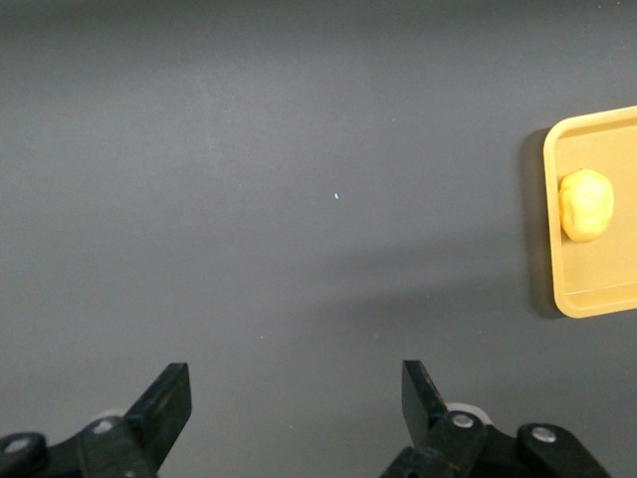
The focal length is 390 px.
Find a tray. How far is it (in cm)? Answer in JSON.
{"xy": [593, 273], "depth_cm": 53.0}
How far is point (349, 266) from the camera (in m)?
0.521
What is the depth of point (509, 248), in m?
0.524
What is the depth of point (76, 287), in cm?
51.5
